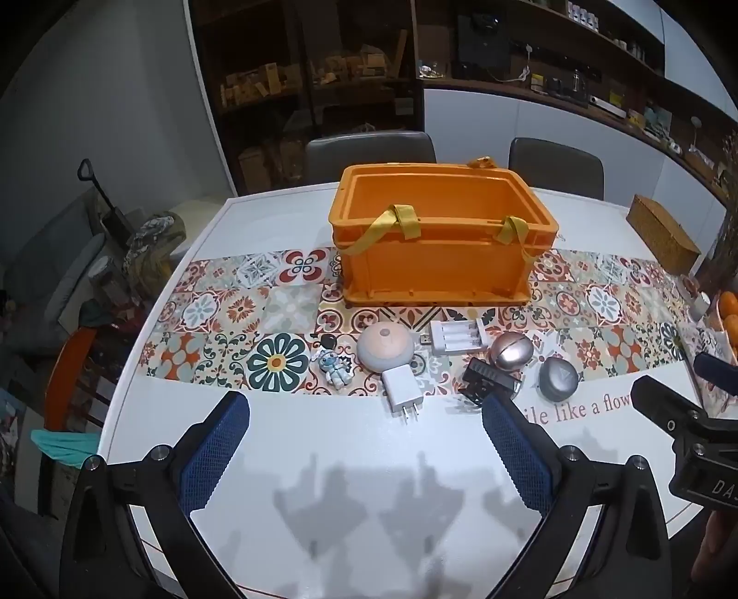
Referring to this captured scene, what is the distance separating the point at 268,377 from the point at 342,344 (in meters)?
0.11

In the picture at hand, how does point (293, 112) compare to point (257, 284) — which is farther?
point (293, 112)

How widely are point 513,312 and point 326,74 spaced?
116.8cm

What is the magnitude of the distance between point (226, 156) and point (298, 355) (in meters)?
1.11

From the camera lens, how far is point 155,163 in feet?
3.96

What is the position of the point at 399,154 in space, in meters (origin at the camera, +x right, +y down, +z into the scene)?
(0.095, -0.447, 0.702)

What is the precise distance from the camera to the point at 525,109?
0.77 metres

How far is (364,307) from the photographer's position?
16.67 inches

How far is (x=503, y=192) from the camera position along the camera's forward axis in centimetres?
42.1

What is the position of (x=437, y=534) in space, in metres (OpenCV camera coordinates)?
(0.075, 0.230, 0.222)

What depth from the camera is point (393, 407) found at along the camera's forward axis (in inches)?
12.05

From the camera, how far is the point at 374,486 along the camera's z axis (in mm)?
264

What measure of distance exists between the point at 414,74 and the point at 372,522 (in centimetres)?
128.7

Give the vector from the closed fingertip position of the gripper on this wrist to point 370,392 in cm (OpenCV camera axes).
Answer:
(0.6, 6.2, 20.5)

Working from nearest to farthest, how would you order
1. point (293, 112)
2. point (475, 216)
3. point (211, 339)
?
1. point (211, 339)
2. point (475, 216)
3. point (293, 112)

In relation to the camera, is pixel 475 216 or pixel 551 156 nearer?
pixel 475 216

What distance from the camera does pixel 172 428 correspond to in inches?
12.26

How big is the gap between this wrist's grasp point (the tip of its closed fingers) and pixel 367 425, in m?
0.20

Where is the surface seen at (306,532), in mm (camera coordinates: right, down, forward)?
(-63, 235, 233)

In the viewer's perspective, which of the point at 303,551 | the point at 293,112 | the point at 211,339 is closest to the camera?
the point at 303,551

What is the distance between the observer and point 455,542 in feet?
0.70

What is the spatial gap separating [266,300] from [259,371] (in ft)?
0.44

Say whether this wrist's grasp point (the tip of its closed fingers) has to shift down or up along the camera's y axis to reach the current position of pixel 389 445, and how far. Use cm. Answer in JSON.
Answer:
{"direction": "down", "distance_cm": 11.3}

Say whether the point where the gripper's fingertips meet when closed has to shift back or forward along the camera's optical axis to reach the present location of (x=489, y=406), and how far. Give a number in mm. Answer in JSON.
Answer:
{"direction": "back", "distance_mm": 28}

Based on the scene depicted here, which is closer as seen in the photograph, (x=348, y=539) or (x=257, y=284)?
(x=348, y=539)

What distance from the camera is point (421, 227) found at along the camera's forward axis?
0.31 meters

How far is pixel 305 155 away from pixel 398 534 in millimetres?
854
